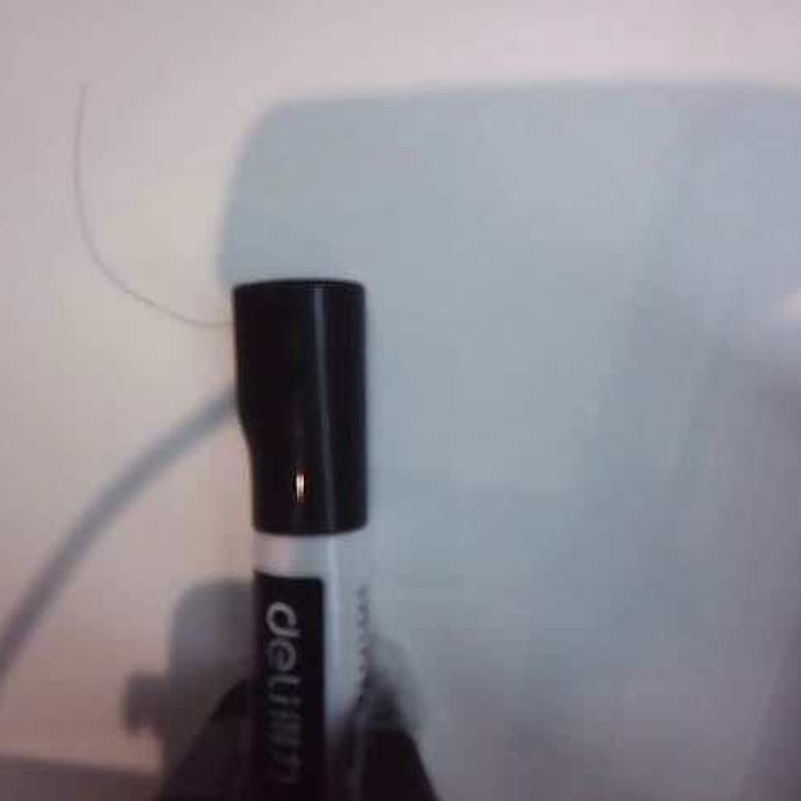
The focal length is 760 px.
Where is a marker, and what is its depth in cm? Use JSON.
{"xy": [301, 374], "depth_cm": 9.2}
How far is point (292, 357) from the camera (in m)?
0.092
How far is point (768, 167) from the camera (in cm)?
9.5
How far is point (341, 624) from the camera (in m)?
0.092
